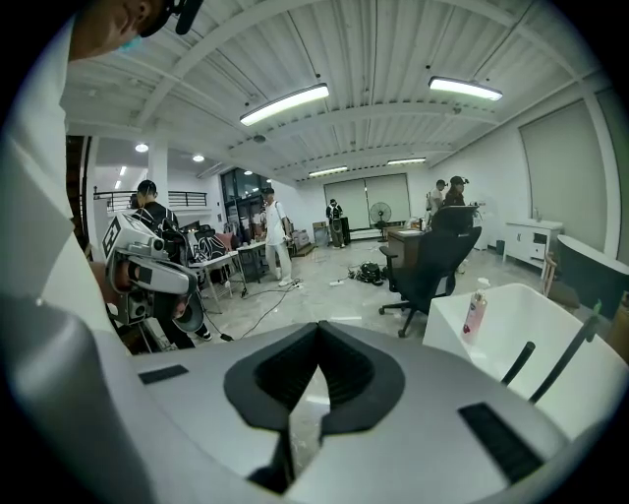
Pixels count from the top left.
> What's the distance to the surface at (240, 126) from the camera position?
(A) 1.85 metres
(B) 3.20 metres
(A)
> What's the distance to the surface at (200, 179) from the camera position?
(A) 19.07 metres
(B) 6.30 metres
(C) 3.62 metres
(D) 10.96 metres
(B)
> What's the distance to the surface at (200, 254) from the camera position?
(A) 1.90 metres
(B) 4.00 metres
(A)
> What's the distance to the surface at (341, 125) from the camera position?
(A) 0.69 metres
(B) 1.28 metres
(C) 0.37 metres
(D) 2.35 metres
(D)
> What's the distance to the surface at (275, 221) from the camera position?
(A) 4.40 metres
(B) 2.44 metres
(B)
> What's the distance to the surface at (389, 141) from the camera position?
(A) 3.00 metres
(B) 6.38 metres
(A)
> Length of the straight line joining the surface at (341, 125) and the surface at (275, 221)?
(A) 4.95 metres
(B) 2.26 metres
(B)
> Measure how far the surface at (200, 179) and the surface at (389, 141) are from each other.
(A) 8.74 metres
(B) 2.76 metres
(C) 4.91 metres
(A)
